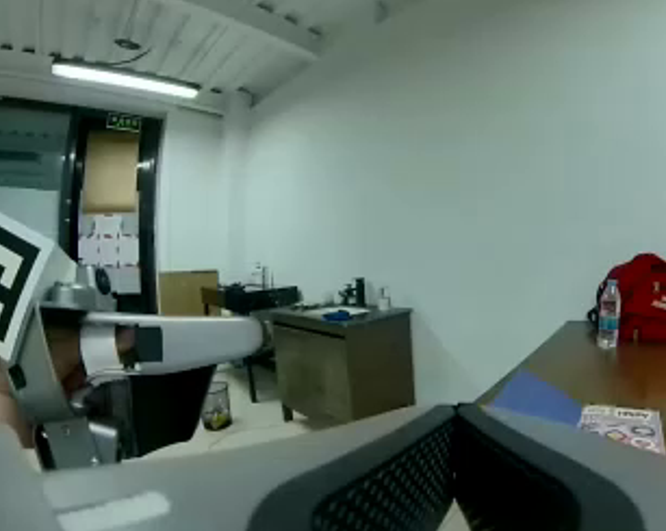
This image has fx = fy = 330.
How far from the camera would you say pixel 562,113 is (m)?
around 1.07 m
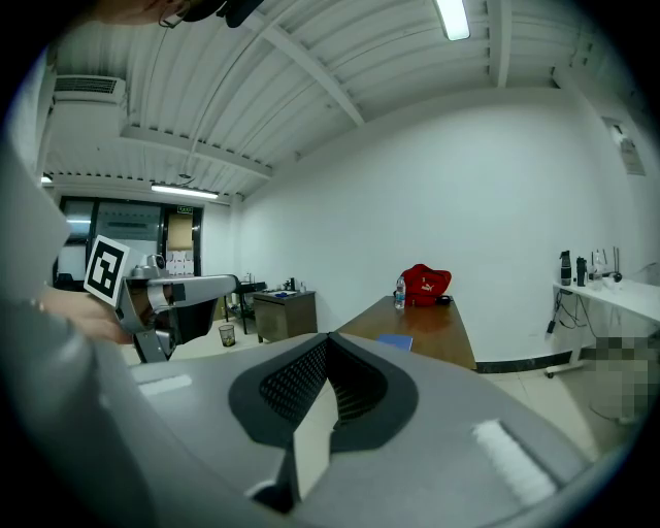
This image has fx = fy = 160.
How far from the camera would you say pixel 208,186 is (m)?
around 2.77 m
